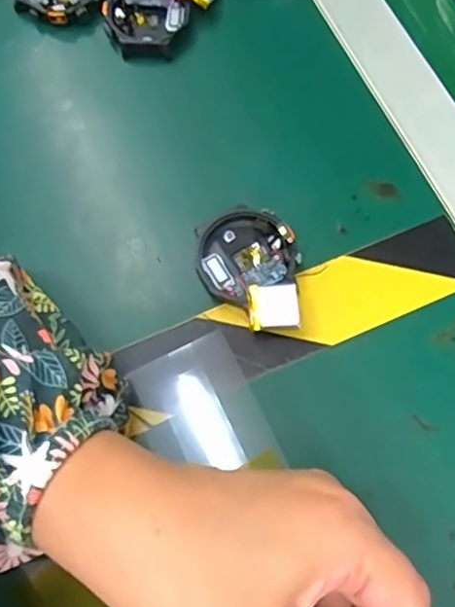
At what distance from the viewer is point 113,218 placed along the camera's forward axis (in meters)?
0.305

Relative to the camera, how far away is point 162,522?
17.8cm

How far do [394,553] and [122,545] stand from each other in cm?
8.6

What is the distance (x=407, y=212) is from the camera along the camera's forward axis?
0.302 m

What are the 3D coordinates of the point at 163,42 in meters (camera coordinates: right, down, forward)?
(-0.037, -0.153, 0.335)

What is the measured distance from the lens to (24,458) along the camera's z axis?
0.189m

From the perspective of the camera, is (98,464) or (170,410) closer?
(98,464)

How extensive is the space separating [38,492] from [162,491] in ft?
0.124

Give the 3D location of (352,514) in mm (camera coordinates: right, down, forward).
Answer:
(39, 66, 186)

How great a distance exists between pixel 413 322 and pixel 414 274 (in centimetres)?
2.6

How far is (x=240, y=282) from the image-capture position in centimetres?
28.3

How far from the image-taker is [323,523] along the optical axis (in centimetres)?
18.2

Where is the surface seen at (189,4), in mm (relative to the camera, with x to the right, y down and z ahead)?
(-23, -180, 342)

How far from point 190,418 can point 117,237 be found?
0.099 m

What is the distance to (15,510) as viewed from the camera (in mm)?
186

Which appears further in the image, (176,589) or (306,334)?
(306,334)

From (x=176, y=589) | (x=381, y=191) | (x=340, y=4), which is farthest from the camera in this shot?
(x=340, y=4)

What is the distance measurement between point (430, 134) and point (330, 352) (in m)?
0.141

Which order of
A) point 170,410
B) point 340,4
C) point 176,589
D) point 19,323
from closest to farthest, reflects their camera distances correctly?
point 176,589 < point 19,323 < point 170,410 < point 340,4

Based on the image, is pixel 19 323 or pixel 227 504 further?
pixel 19 323

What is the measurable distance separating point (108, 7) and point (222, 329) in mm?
210

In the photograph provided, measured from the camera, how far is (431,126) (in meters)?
0.321

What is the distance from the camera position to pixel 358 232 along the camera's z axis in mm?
298
